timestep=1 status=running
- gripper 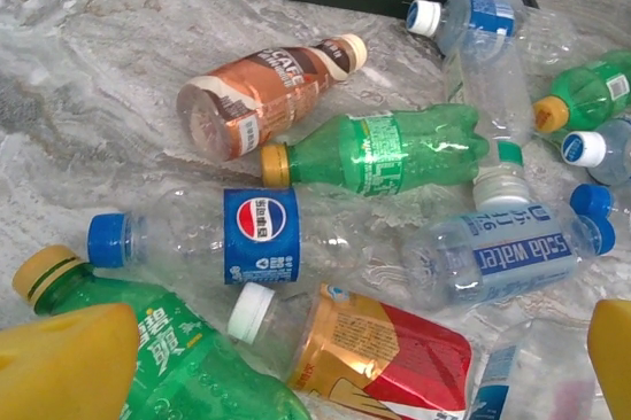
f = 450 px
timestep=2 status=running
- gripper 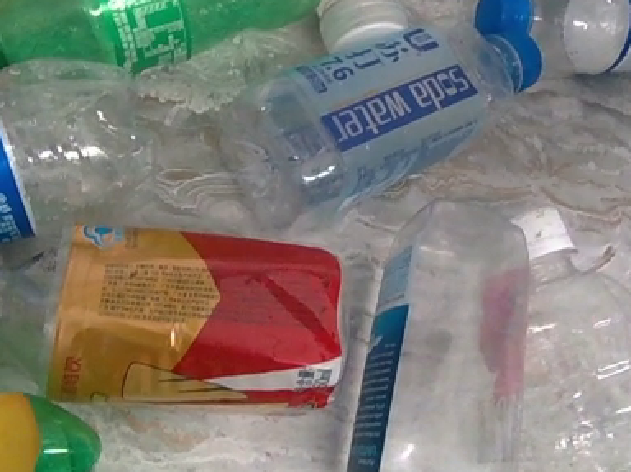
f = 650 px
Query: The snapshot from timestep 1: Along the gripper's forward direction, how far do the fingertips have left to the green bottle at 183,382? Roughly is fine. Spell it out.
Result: sixty-six millimetres
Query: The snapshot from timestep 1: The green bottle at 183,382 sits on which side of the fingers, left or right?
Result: left
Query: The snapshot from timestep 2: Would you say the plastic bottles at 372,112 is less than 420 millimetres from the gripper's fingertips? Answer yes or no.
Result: yes
